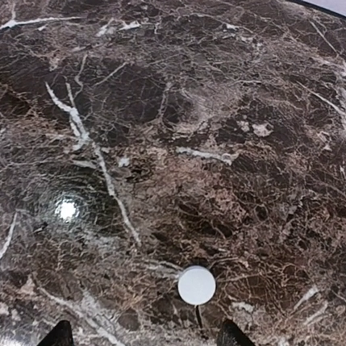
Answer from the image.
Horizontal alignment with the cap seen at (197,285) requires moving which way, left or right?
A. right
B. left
A
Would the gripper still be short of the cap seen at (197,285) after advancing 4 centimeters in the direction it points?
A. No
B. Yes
B
